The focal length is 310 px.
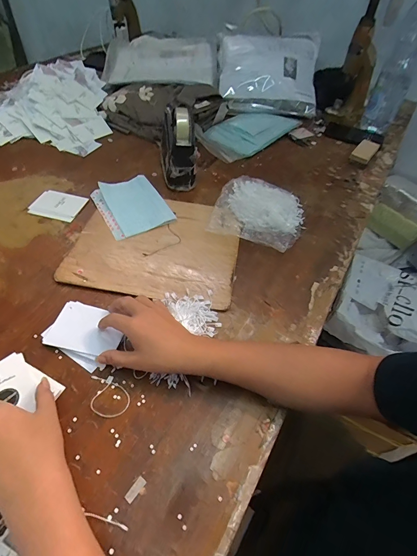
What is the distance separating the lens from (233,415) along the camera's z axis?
38.5cm

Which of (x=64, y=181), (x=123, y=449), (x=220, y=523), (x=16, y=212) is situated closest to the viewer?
(x=220, y=523)

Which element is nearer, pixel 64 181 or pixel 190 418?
pixel 190 418

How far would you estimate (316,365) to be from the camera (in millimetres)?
367

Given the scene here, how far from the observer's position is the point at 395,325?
2.573 ft

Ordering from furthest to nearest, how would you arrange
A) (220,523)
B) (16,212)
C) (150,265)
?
(16,212) > (150,265) > (220,523)

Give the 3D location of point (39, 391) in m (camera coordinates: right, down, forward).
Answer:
(-0.195, 0.131, 0.354)

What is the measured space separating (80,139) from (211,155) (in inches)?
12.97

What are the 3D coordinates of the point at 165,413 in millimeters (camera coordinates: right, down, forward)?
(-53, 168, 381)

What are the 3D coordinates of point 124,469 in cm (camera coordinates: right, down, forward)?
(-9.3, 21.3, 34.2)

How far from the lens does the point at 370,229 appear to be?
117.6 cm

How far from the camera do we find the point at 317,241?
0.600 meters

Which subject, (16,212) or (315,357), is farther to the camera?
(16,212)

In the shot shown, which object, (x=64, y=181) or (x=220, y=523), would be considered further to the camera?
(x=64, y=181)

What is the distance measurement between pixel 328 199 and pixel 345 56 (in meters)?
0.482

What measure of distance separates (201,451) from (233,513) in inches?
2.63

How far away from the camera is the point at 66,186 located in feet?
2.131

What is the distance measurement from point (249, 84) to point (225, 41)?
0.176m

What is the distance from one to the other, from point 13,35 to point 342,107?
1.940 meters

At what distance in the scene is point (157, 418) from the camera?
1.237 ft

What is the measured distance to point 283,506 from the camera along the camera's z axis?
1.546 feet

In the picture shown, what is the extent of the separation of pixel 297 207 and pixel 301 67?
1.831 ft

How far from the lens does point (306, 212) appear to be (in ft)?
2.107
